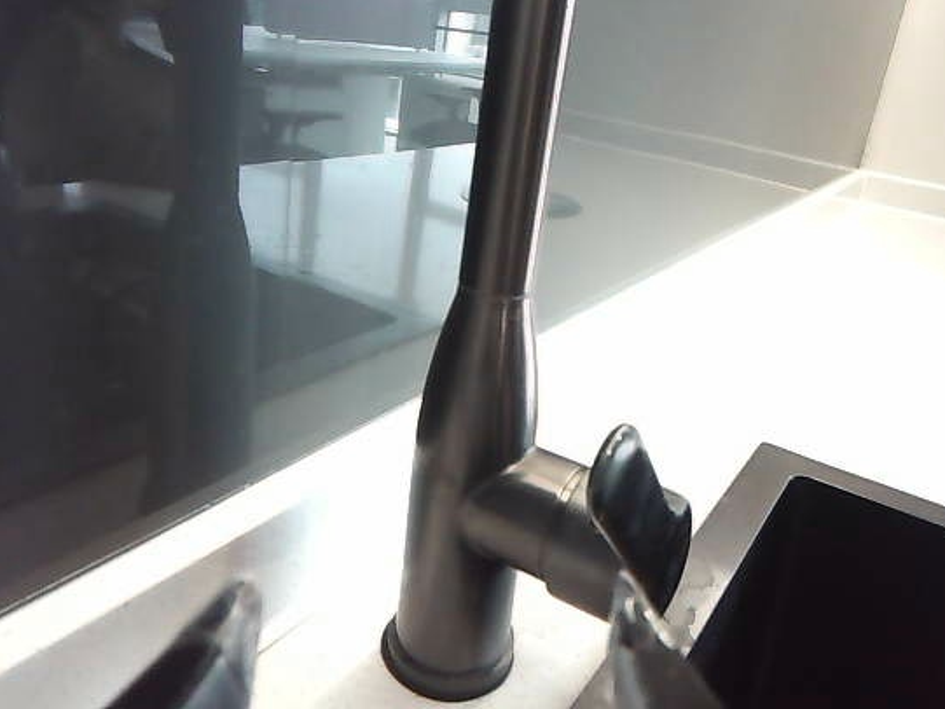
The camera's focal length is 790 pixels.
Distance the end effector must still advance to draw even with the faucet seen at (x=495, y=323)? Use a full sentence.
To be level with the faucet seen at (x=495, y=323), the gripper must still advance 14.7 cm.
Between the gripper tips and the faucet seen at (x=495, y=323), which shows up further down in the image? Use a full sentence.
The gripper tips are further down in the image.
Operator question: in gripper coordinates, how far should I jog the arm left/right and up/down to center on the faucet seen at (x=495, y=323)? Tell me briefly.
Shift 0.3 cm right and 4.9 cm down.
